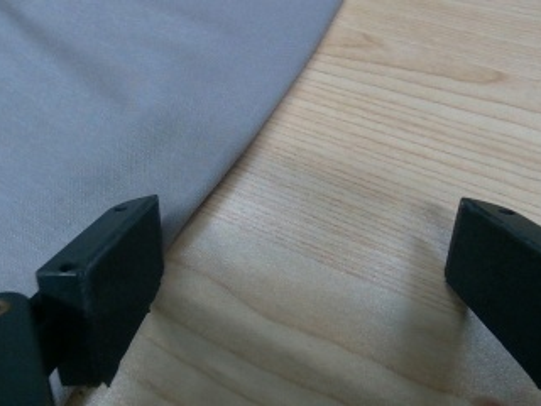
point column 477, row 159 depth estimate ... 4.8 in
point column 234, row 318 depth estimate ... 4.0 in
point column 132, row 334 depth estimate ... 3.1 in
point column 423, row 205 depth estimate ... 4.5 in
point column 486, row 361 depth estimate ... 3.7 in
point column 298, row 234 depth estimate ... 4.4 in
